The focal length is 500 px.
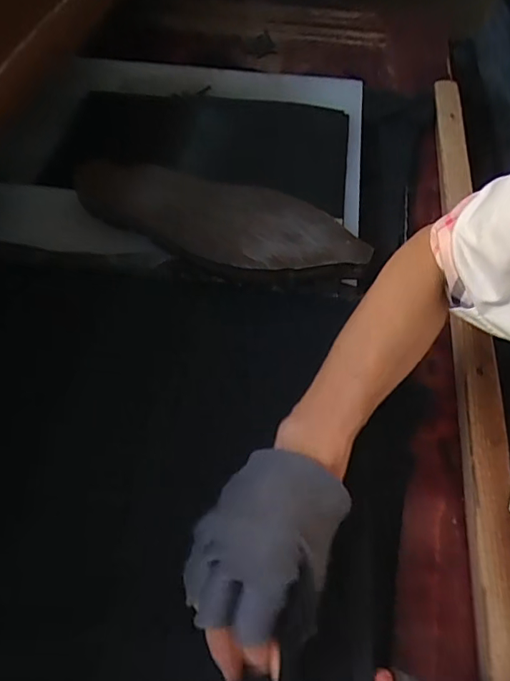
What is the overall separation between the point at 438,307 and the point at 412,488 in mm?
155

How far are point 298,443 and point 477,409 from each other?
21.3cm

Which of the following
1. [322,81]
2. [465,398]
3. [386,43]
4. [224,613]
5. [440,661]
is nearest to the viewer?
[224,613]

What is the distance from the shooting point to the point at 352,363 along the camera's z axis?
344mm

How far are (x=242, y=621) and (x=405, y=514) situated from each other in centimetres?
19.8

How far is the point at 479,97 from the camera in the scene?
1.245m

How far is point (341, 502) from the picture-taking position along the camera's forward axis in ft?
0.987

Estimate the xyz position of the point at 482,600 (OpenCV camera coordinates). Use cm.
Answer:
(16.3, 18.7, 35.7)

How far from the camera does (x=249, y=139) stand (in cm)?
73.3

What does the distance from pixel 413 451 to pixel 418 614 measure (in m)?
0.127

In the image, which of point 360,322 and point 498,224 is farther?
point 360,322

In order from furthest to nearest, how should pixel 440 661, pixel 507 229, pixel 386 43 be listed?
1. pixel 386 43
2. pixel 440 661
3. pixel 507 229

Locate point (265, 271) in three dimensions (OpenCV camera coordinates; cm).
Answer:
(0.9, -6.1, 44.9)

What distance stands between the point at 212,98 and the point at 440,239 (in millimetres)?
451

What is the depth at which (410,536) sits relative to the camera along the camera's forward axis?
0.401 meters

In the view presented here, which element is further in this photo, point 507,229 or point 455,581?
point 455,581

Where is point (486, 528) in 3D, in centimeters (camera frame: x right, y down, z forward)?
(17.9, 14.5, 38.7)

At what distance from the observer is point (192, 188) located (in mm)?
506

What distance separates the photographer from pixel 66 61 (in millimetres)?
660

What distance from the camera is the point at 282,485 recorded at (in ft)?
0.944

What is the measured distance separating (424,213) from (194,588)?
1.691 ft

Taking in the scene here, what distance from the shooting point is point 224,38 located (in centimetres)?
80.1

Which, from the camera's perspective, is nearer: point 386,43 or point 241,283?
point 241,283
